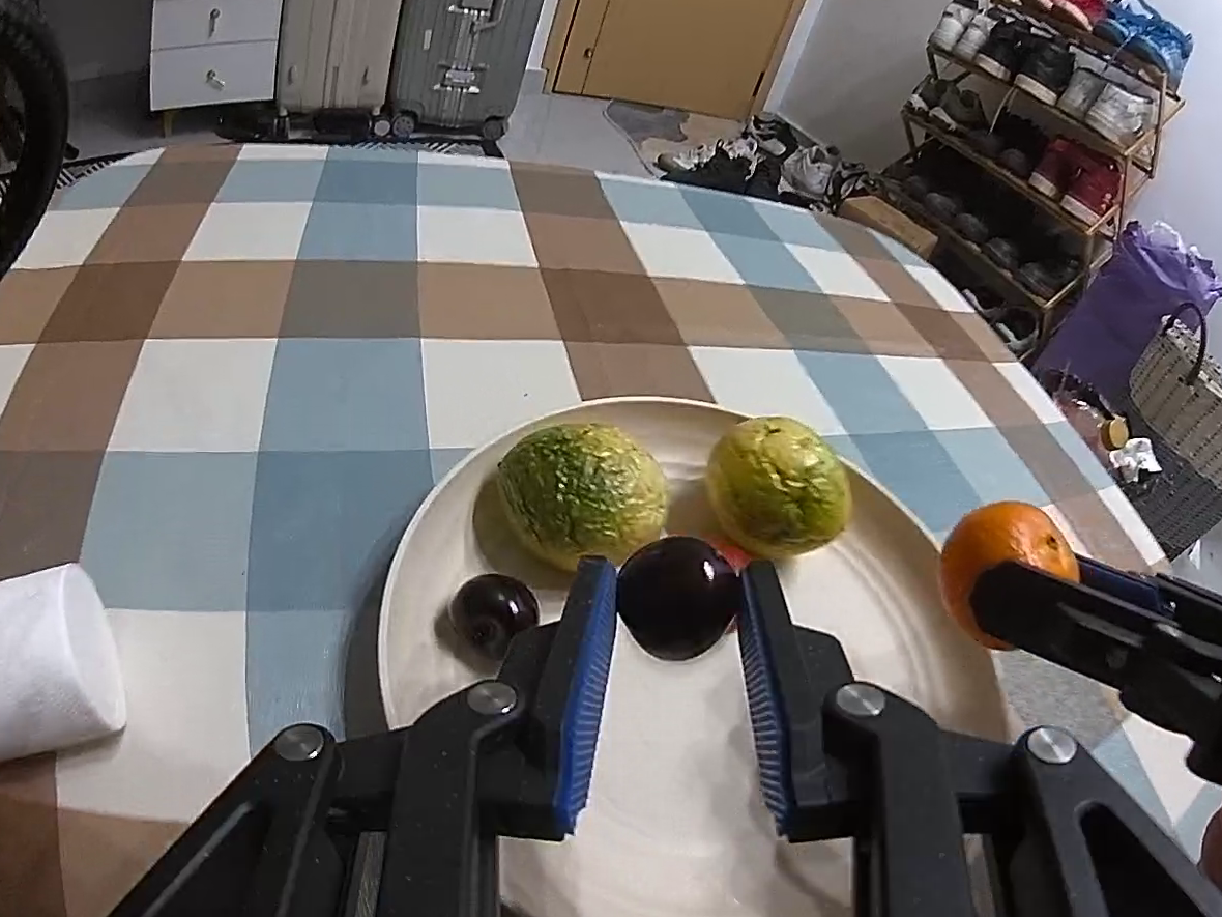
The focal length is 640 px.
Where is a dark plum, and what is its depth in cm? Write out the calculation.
Pixel: (678, 588)
Endpoints: (644, 547), (714, 645)
Size in pixels = √((714 - 644)² + (645 - 547)²) = 120 px
Actual size ≈ 2.5 cm
Depth = focal length · actual size / size in pixels = 640 · 2.5 / 120 = 13.3 cm
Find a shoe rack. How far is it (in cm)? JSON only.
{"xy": [1000, 96], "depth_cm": 156.5}
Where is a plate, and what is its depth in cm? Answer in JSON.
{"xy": [678, 883], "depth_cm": 15.0}
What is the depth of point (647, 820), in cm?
16.4
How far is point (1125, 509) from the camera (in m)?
0.392
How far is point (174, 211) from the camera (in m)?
0.293
